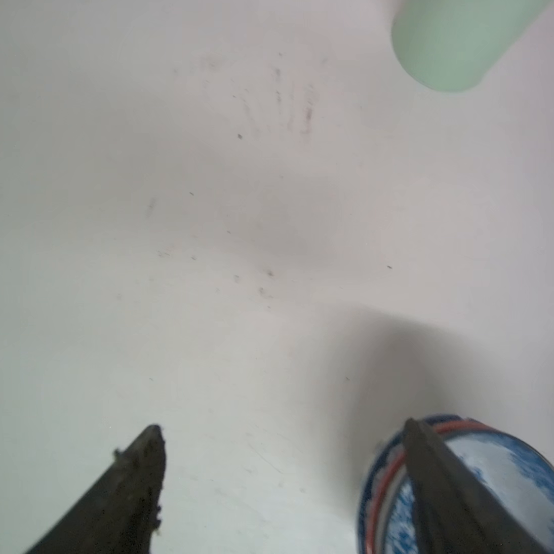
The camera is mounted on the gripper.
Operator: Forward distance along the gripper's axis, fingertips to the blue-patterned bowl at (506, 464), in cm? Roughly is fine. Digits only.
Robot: 6
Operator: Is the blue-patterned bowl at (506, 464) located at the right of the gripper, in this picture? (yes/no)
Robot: Yes.
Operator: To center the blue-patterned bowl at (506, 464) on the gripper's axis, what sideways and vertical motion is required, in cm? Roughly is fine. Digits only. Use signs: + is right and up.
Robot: (12, -10)
